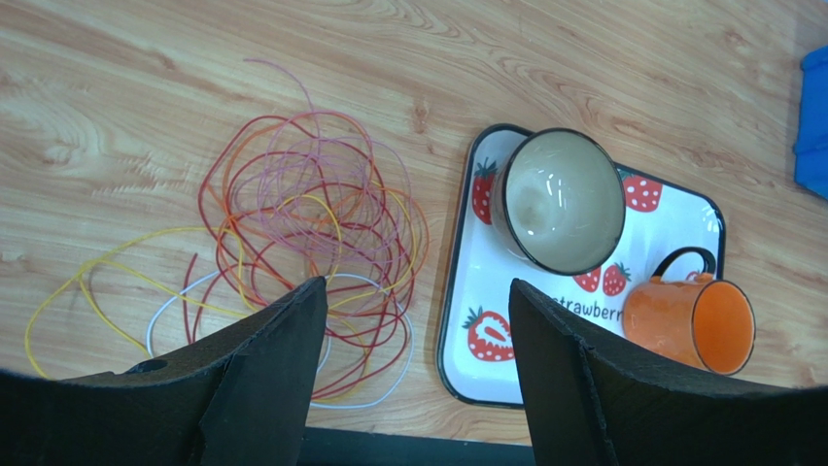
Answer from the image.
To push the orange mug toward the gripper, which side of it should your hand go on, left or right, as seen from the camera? right
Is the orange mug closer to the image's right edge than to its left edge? yes
